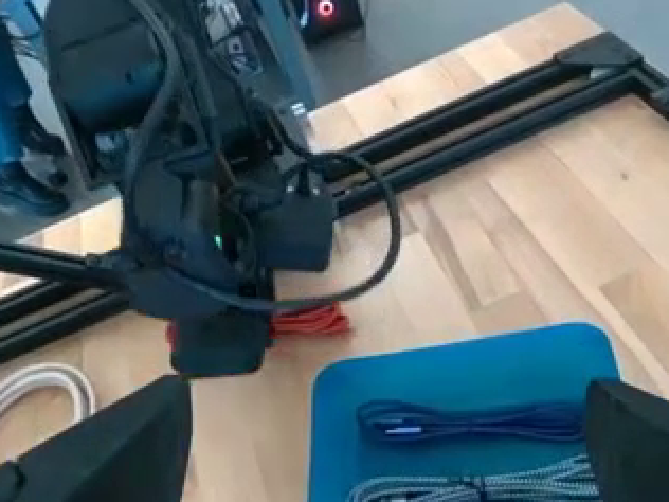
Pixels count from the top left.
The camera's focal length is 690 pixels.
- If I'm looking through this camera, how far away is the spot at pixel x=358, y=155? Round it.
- 69cm
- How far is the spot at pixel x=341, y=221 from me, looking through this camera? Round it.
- 66cm
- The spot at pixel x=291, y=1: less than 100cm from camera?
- No
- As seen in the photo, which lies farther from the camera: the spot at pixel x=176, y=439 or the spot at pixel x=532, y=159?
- The spot at pixel x=532, y=159
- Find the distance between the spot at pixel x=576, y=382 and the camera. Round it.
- 44cm
